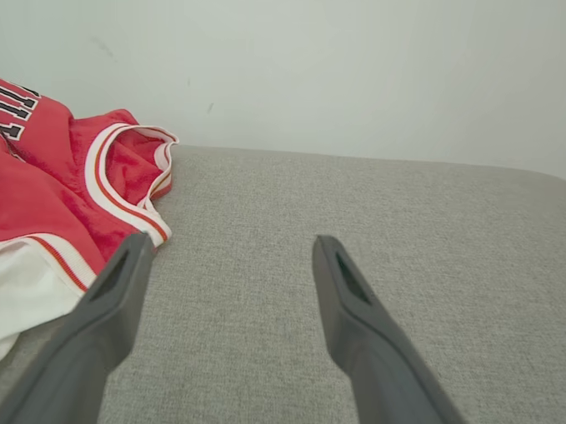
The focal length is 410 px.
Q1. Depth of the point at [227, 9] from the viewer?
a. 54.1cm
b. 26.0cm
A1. a.

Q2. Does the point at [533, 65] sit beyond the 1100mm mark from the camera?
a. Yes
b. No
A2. b.

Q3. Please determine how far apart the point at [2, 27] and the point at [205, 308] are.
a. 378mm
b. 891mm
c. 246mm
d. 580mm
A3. d.

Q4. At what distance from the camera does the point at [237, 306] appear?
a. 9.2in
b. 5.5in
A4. a.

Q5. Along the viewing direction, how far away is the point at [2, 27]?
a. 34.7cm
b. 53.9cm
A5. b.

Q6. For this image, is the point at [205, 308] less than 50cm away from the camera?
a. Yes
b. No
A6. a.

